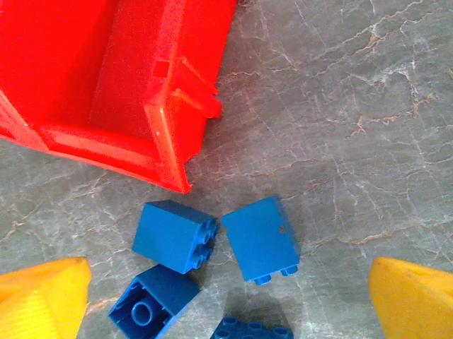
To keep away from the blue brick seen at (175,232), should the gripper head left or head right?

right

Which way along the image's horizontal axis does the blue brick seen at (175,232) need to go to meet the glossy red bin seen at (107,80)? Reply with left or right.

left

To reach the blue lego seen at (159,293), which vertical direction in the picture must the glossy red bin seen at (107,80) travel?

down

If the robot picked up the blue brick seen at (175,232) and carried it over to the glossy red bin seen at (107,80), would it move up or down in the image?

up

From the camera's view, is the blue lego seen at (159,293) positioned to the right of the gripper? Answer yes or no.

No

